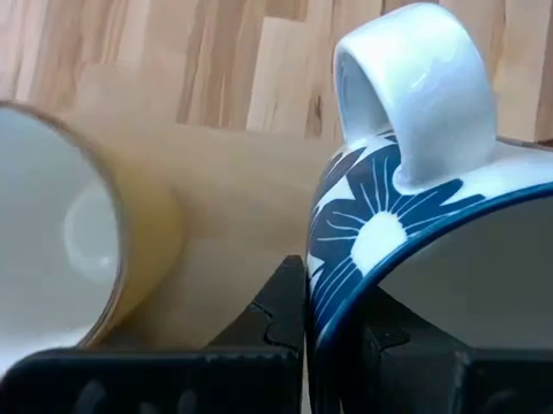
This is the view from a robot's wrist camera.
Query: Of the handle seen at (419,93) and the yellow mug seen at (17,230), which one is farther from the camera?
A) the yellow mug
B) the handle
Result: A
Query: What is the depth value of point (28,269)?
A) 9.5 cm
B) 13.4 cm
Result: B
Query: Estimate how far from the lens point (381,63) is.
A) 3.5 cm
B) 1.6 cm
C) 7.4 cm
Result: C
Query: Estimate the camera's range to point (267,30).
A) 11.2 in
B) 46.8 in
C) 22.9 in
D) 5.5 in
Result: A
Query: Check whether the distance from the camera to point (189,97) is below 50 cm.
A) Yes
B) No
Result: A
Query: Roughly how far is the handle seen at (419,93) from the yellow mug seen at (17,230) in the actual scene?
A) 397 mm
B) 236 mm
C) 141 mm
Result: C
